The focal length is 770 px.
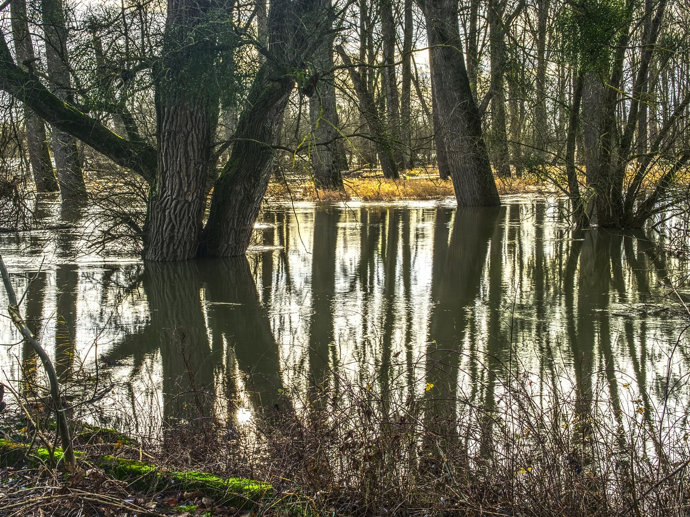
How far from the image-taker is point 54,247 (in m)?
15.1

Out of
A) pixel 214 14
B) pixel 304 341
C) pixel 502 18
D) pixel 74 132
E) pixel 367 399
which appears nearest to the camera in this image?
pixel 367 399

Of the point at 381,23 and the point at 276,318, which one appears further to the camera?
the point at 381,23

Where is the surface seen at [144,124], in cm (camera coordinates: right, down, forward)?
(-338, -226, 1297)

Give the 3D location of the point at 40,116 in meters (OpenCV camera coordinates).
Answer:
(-4.95, -2.31, 12.53)

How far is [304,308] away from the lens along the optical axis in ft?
31.1

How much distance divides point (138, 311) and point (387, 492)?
6391 mm

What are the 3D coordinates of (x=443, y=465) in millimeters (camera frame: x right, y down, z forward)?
(492, 1033, 3804)

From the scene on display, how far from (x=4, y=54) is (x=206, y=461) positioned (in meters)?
9.50

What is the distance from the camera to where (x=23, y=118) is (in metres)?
12.3

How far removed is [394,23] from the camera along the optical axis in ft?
37.3

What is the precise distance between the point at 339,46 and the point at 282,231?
8106mm

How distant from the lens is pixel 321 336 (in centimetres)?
798

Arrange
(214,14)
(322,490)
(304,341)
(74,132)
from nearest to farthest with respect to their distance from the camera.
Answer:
(322,490), (304,341), (214,14), (74,132)

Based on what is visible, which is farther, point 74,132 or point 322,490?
point 74,132

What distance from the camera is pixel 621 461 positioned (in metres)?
3.76

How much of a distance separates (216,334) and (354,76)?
1210cm

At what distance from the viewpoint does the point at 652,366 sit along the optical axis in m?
6.61

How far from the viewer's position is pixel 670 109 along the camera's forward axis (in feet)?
39.0

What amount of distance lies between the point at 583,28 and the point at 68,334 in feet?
27.8

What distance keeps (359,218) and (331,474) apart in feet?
59.2

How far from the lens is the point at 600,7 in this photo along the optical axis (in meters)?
11.2
